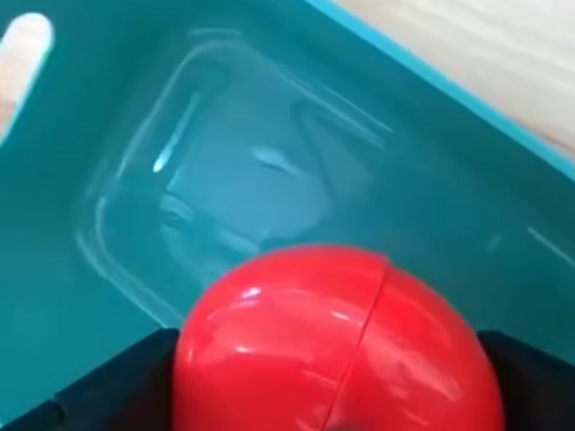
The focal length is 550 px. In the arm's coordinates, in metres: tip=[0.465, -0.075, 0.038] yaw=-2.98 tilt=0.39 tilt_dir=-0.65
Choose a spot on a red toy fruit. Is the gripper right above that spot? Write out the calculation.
Red toy fruit: at (339, 403)
Going straight down, the gripper lands at: (339, 361)
Error right in the image: about 0.005 m
Error up in the image: about 0.002 m
Image right, in the arm's axes = (cos(yaw), sin(yaw)) = (cos(-2.98), sin(-2.98)) = (-0.987, -0.161)
Image up, in the arm's axes = (-sin(yaw), cos(yaw)) = (0.161, -0.987)
Move = error right * image right + error up * image up = 0.005 * (-0.987, -0.161) + 0.002 * (0.161, -0.987) = (-0.005, -0.003) m
Goal = tip + move = (0.465, -0.075) + (-0.005, -0.003) = (0.460, -0.078) m
Length of the move = sqrt((-0.005)^2 + (-0.003)^2) = 0.006 m
Lined up (within 0.02 m)? 0.006 < 0.02, so yes
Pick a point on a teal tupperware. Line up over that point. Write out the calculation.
Teal tupperware: at (234, 130)
Going straight down, the gripper lands at: (339, 361)
Error right in the image: about -0.033 m
Error up in the image: about 0.052 m
Image right, in the arm's axes = (cos(yaw), sin(yaw)) = (cos(-2.98), sin(-2.98)) = (-0.987, -0.161)
Image up, in the arm's axes = (-sin(yaw), cos(yaw)) = (0.161, -0.987)
Move = error right * image right + error up * image up = -0.033 * (-0.987, -0.161) + 0.052 * (0.161, -0.987) = (0.041, -0.046) m
Goal = tip + move = (0.465, -0.075) + (0.041, -0.046) = (0.506, -0.121) m
Length of the move = sqrt(0.041^2 + (-0.046)^2) = 0.062 m
Lined up before moving (within 0.02 m)? 0.062 >= 0.02, so no
